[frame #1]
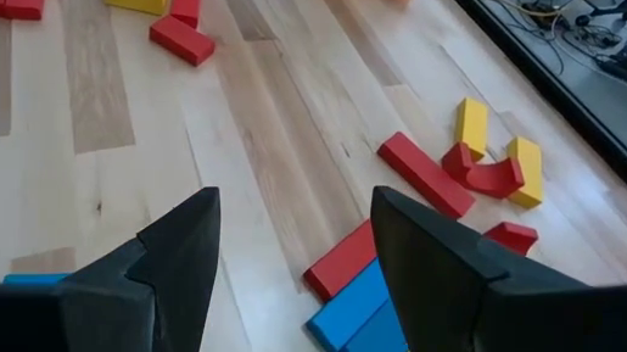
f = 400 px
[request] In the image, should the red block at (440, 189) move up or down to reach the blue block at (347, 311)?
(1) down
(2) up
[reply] (1)
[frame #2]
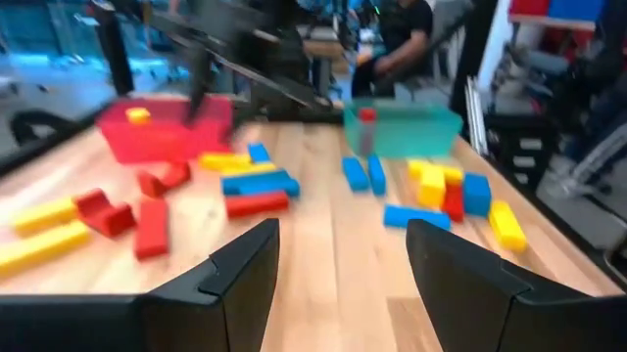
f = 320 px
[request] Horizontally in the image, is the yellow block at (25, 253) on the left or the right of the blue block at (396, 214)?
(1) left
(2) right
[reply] (1)
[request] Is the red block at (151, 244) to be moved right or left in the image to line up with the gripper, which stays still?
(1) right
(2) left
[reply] (1)
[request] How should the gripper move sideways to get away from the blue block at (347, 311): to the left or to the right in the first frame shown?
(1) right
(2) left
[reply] (2)
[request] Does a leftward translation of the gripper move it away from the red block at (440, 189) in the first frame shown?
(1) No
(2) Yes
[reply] (2)
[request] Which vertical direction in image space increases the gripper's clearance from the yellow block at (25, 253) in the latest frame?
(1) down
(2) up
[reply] (2)
